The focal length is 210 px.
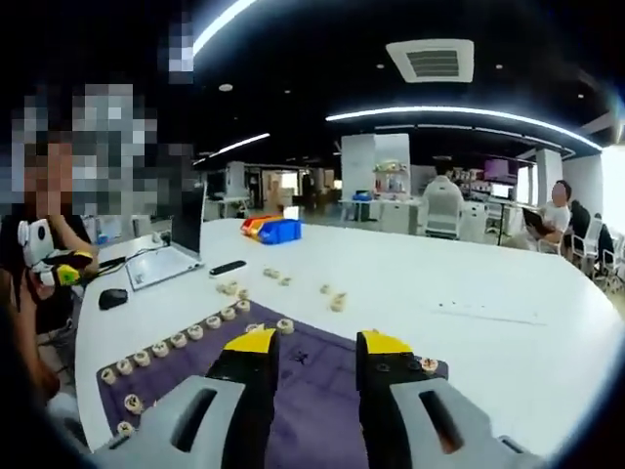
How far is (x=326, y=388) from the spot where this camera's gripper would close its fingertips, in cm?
14.5

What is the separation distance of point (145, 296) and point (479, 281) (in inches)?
33.96

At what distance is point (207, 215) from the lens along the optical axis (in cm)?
533.0

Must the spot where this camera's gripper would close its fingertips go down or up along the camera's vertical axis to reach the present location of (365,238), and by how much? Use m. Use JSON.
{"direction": "up", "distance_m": 0.042}

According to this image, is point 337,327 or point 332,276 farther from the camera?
point 332,276

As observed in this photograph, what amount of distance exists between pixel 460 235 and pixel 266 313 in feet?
8.96

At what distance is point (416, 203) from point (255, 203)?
4.25 metres

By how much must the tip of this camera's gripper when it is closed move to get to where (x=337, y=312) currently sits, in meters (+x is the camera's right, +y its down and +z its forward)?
(0.027, 0.087, 0.238)

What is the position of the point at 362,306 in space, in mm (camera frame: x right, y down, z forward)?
(89, 137, 379)

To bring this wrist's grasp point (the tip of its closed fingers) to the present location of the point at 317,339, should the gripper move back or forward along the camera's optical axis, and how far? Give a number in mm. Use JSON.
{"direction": "forward", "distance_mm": 164}

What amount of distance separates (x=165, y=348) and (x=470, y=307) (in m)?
0.56

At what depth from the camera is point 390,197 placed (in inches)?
137.52

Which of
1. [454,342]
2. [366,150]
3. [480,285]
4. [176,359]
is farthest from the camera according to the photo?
[366,150]

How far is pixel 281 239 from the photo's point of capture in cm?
84.4

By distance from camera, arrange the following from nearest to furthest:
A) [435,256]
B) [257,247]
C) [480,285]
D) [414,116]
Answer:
[480,285] → [435,256] → [257,247] → [414,116]

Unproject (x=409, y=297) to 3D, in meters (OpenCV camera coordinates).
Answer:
(0.197, 0.131, 0.394)

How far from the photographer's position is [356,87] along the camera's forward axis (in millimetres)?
2536

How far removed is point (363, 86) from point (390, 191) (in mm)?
1979

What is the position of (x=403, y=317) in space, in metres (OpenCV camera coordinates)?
(0.157, 0.147, 0.330)

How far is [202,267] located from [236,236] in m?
0.41

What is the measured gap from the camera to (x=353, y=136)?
16.800 ft

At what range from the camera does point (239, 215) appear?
555.3 cm

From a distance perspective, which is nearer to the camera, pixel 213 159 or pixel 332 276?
pixel 332 276

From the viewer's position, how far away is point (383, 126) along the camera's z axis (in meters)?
4.54

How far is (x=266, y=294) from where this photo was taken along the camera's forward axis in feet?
1.42

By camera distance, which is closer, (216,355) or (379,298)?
(216,355)

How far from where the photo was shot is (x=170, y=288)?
42.4cm
